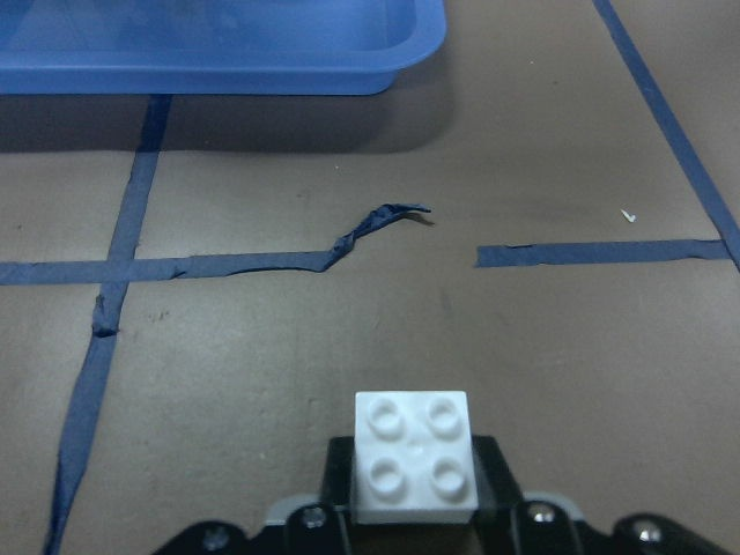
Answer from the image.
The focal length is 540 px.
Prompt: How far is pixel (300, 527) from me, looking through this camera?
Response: ~110 mm

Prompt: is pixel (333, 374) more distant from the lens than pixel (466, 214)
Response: no

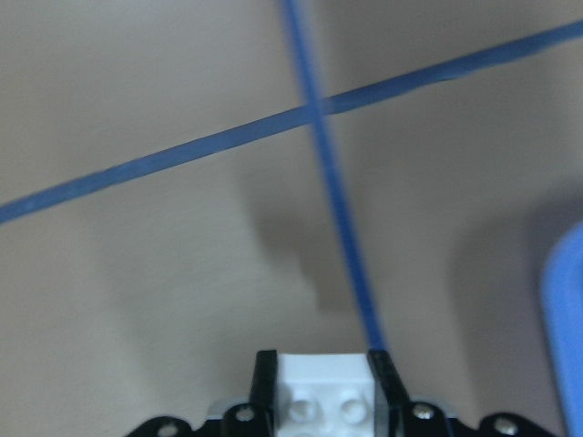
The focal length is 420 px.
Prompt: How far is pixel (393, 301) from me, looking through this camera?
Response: ~232 mm

